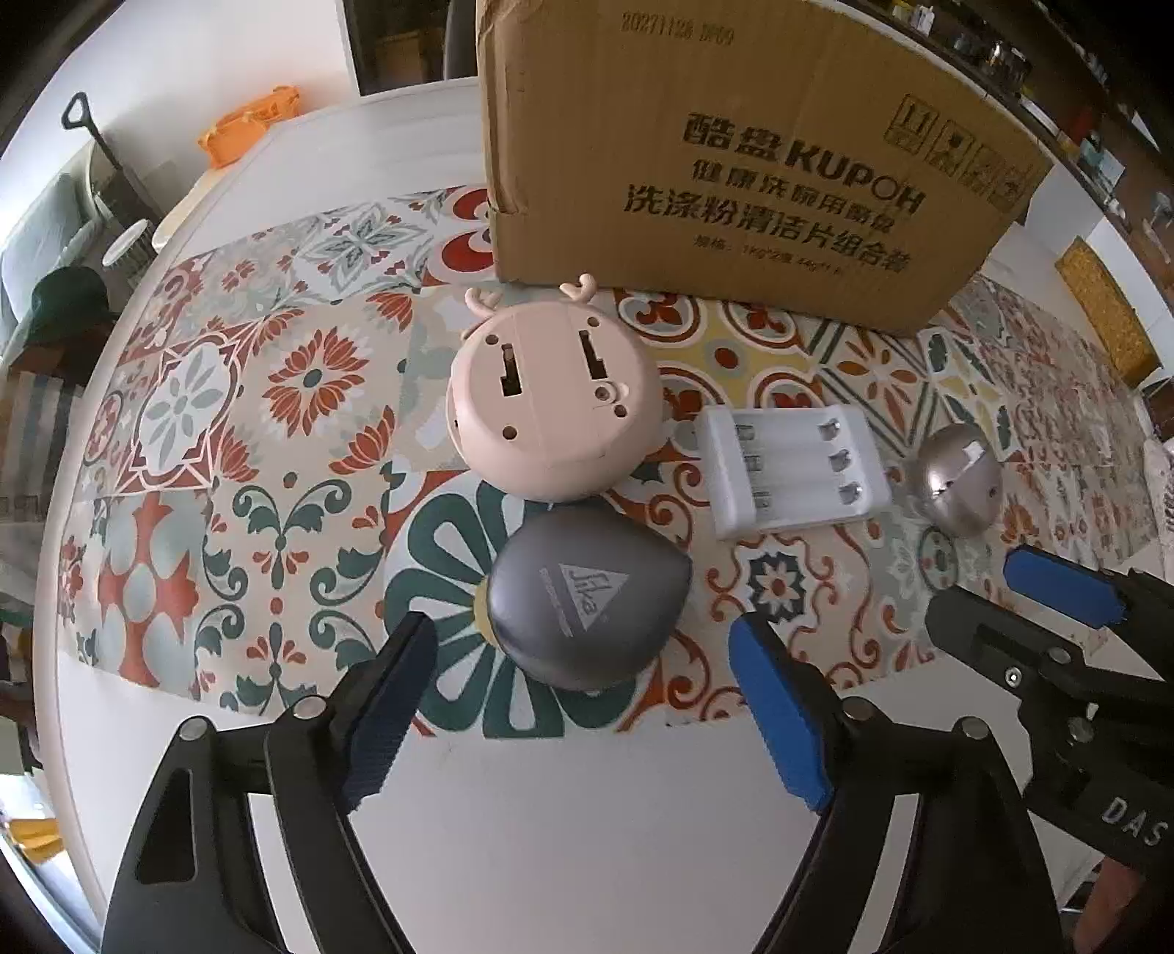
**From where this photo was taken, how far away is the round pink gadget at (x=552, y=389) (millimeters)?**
133

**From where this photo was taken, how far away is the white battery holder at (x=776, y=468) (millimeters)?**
157

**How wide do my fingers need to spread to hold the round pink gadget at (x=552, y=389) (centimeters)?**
6.6

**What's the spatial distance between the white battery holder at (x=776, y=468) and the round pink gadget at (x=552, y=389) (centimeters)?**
8.7

